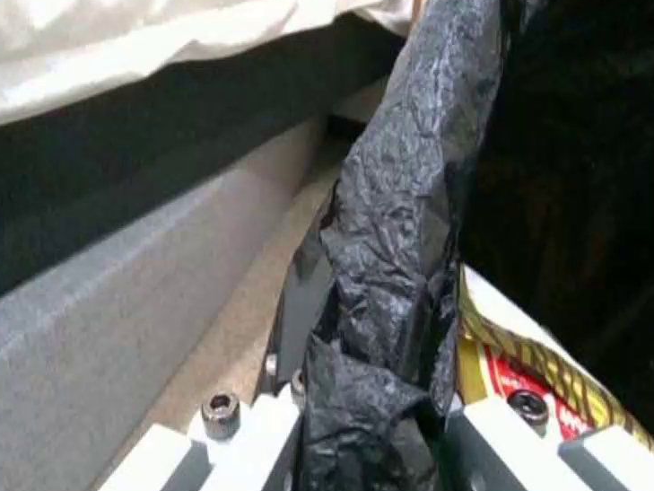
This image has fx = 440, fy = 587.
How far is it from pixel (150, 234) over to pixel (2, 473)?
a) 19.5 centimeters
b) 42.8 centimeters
a

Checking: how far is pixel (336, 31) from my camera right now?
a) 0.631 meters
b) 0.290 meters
a

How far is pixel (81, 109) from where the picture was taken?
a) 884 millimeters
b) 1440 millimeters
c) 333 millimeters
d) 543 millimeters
c

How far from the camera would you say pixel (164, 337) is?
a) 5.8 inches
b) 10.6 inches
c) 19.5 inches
c

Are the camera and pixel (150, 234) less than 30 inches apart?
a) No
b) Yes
b

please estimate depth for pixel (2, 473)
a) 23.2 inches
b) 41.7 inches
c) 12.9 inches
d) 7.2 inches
c

